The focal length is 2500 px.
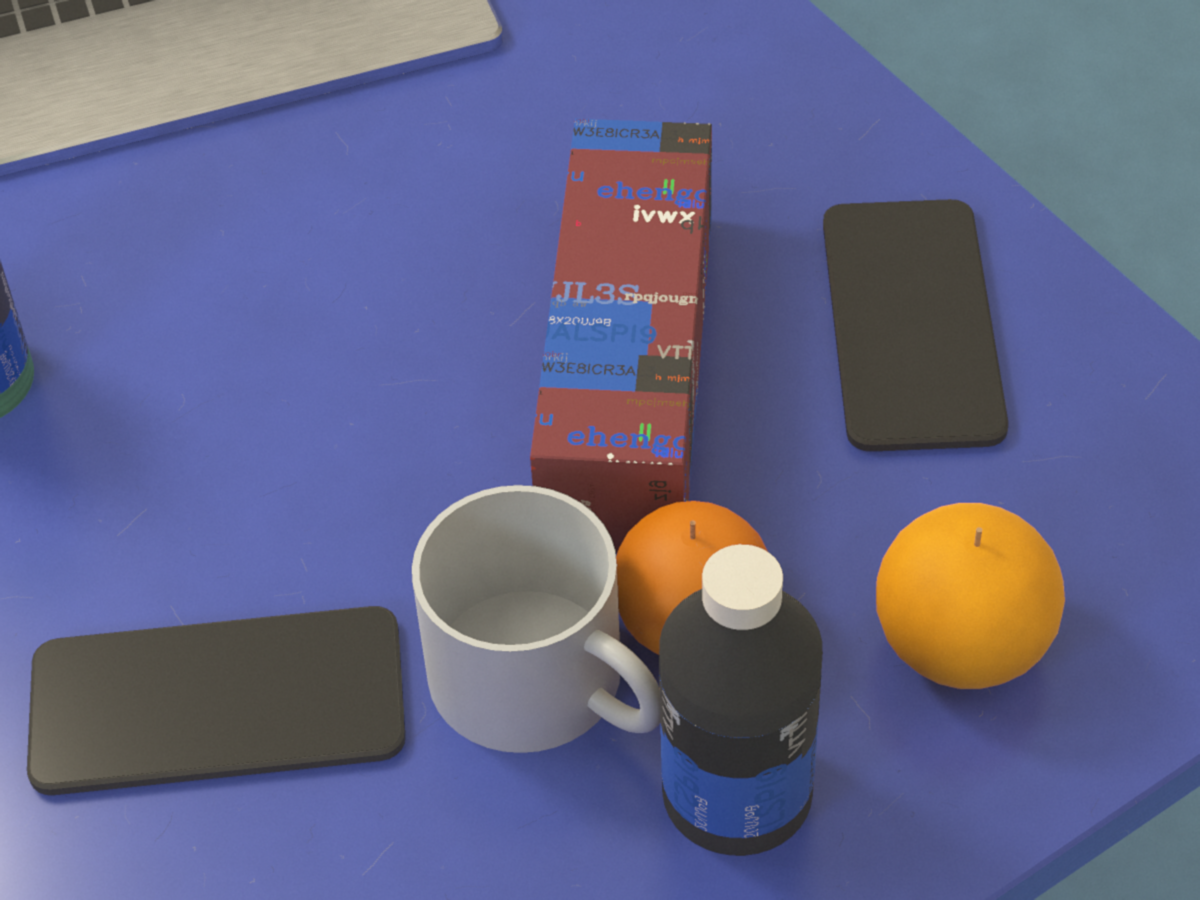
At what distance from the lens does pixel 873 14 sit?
90.75 inches

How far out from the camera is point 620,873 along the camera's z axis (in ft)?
3.386

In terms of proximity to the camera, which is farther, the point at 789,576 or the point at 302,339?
the point at 302,339

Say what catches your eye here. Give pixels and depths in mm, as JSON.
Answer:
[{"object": "phone", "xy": [913, 326], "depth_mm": 1204}]

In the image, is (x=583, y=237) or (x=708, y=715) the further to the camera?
(x=583, y=237)

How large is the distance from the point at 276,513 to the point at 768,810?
0.937 ft

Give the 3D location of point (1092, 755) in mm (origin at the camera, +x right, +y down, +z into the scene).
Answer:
(209, 130, 1061)

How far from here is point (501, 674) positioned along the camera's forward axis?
3.359ft

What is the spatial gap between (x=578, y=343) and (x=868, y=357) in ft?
0.504

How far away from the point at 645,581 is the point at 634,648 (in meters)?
0.055

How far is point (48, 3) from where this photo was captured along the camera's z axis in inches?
53.69

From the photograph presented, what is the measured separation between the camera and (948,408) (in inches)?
46.10

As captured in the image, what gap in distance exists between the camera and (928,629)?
1.038 meters

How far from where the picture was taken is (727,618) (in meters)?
0.933

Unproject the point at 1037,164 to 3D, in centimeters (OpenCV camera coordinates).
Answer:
(38.1, -24.9, 217.8)

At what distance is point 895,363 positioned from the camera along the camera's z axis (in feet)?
3.902

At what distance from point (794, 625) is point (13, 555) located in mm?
392
